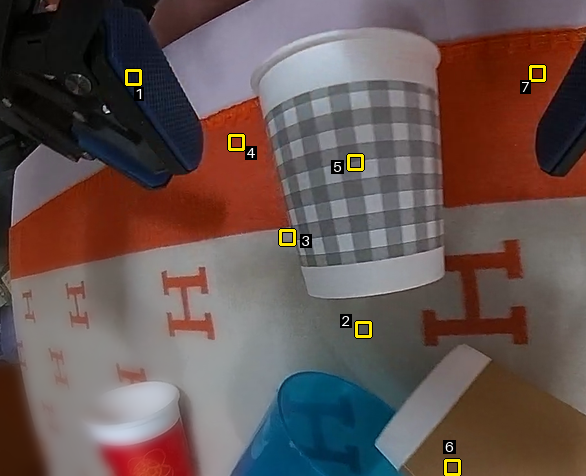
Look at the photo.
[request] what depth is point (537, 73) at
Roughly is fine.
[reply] 137mm
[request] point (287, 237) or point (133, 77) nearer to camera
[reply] point (133, 77)
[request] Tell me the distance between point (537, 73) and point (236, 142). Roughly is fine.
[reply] 163mm
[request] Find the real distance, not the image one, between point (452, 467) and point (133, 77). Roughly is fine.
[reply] 138mm
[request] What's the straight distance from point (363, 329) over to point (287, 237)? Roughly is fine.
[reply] 61mm
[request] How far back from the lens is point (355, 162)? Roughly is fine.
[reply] 121mm
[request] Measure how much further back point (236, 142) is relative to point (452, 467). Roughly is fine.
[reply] 126mm
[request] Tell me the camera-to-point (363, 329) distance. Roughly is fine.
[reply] 181mm
